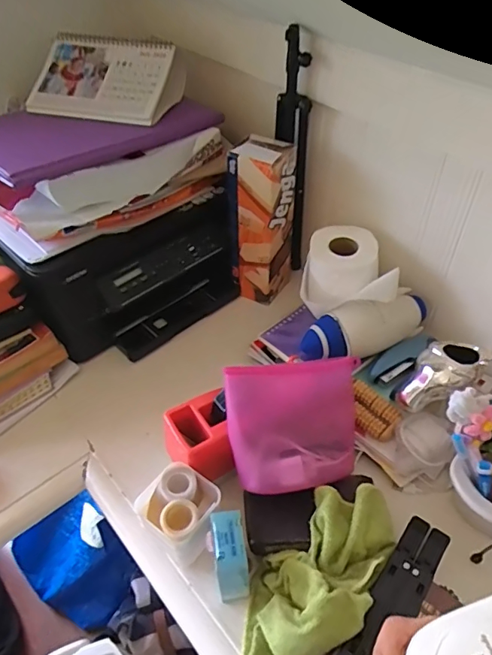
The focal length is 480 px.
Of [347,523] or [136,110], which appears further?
[136,110]

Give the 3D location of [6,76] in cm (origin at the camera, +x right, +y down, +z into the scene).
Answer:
(-52.6, -55.1, 105.7)

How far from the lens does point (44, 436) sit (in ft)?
2.372

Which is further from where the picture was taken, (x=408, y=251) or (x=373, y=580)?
(x=408, y=251)

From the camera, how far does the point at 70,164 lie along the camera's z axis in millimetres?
669

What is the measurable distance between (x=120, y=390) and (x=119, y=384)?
0.010 metres

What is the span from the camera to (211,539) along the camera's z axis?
49.4 cm

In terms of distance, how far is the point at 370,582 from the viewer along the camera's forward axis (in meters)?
0.503

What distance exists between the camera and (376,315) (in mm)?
687

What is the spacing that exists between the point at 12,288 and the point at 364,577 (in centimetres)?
56.9

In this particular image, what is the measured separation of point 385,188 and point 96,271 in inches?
17.56

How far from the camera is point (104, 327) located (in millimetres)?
771

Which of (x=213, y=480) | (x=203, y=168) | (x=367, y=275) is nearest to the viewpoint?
(x=213, y=480)

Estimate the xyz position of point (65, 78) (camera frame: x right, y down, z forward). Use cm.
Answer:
(-29.5, -40.6, 78.4)

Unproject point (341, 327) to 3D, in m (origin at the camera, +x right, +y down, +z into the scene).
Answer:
(0.136, 0.001, 0.687)

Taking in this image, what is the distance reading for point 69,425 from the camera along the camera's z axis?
0.744 meters

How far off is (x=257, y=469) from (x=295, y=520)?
0.237 feet

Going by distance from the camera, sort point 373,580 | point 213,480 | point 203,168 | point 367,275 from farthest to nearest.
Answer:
point 203,168, point 367,275, point 213,480, point 373,580

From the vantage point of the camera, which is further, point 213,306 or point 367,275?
point 213,306

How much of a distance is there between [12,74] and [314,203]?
0.765 m

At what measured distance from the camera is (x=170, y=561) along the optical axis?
0.566 m

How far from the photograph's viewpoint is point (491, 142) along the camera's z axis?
56.9cm

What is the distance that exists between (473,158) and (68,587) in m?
1.159
